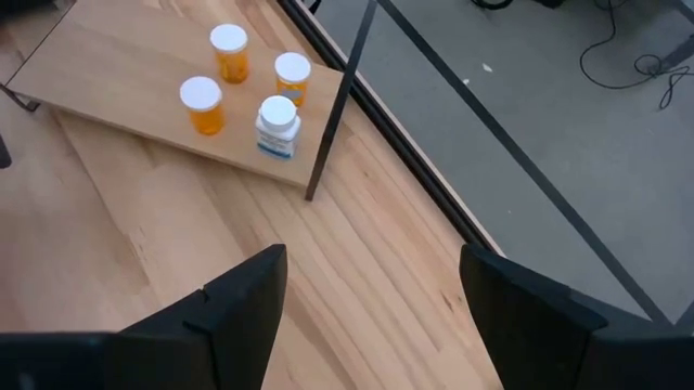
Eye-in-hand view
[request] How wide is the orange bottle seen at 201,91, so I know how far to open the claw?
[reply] 1.6 inches
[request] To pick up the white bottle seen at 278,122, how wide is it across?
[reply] 2.0 inches
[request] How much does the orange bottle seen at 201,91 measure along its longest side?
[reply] 2.8 inches
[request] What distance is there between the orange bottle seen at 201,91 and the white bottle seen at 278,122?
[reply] 4.0 inches
